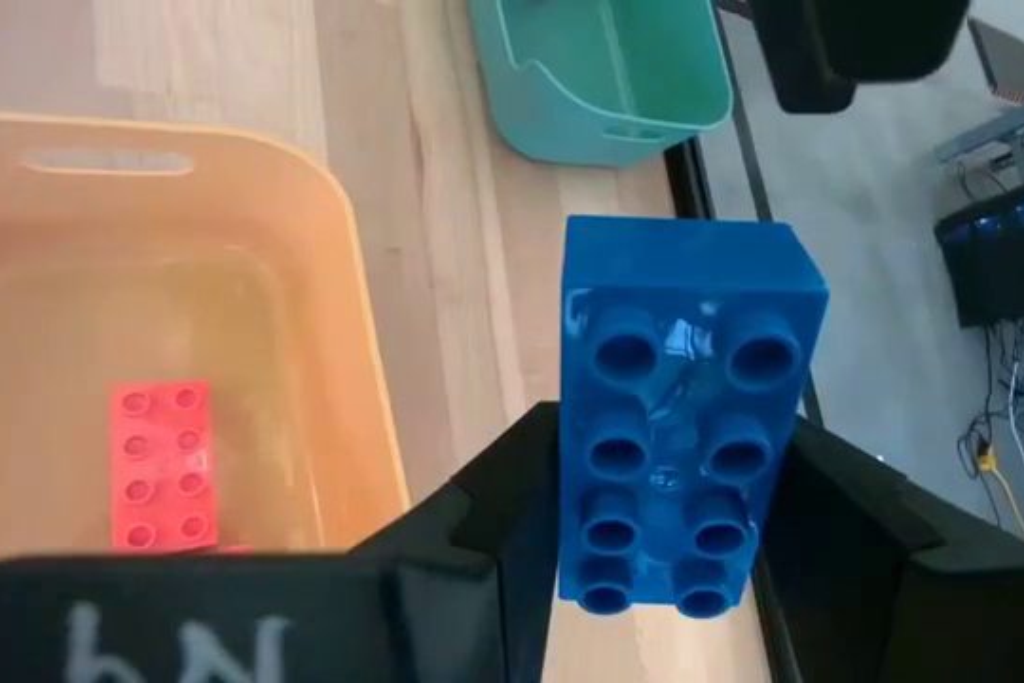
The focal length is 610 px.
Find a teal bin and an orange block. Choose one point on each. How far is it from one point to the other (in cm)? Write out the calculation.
Teal bin: at (607, 76), depth ≈ 44.6 cm
Orange block: at (165, 461), depth ≈ 23.2 cm
Gap across the image ≈ 29.6 cm
Depth gap = 44.6 − 23.2 = 21.4 cm
Total distance = √(gap across the image² + depth gap²) = √(29.6² + 21.4²) = 36.5 cm
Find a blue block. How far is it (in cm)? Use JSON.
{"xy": [683, 427], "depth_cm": 8.3}
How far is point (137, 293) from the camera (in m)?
0.254
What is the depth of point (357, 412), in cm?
24.5
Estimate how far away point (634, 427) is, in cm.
8.0
